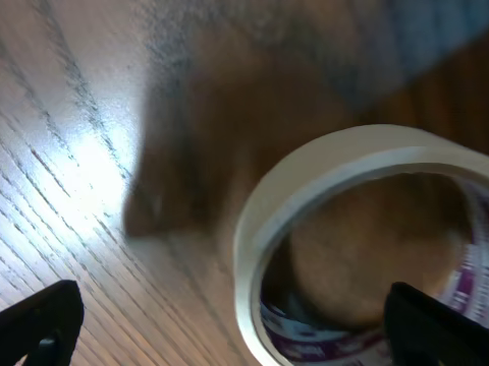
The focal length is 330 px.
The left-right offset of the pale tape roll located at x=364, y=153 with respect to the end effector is 3.3 centimeters to the right.
